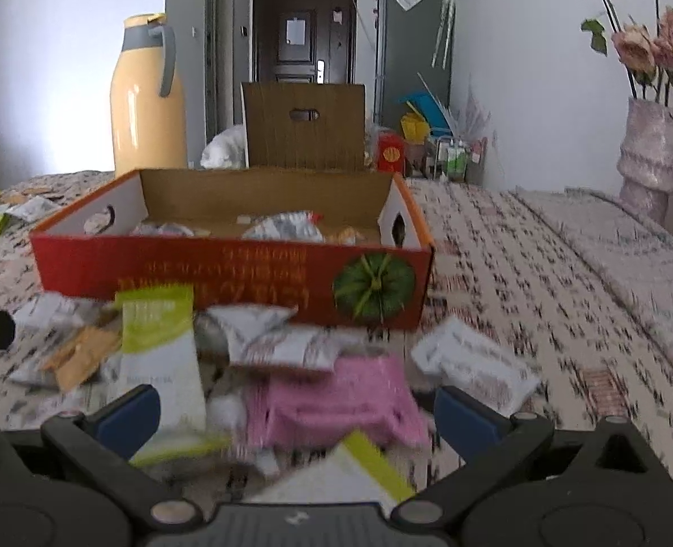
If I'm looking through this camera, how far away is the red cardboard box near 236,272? Estimated at 29.3 cm.
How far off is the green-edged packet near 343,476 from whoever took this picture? Close to 16.8 cm.
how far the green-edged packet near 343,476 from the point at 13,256 Roughly 46.7 cm in a straight line.
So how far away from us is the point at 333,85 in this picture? Maybe 127.3 cm.
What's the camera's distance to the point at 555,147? Approximately 122.1 cm.
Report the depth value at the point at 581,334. About 32.3 cm.
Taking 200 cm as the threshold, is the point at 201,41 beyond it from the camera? Yes.
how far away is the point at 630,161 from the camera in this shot It's 58.9 cm away.
